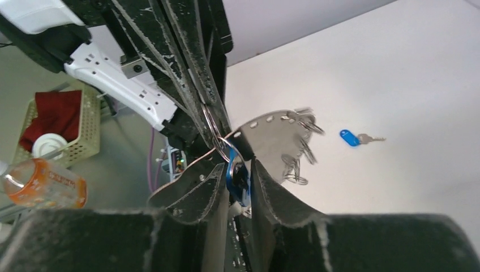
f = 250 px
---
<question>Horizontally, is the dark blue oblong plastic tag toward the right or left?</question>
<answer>Right.</answer>
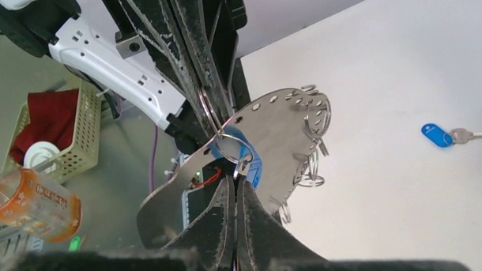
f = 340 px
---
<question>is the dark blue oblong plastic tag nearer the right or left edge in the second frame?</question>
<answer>Right.</answer>
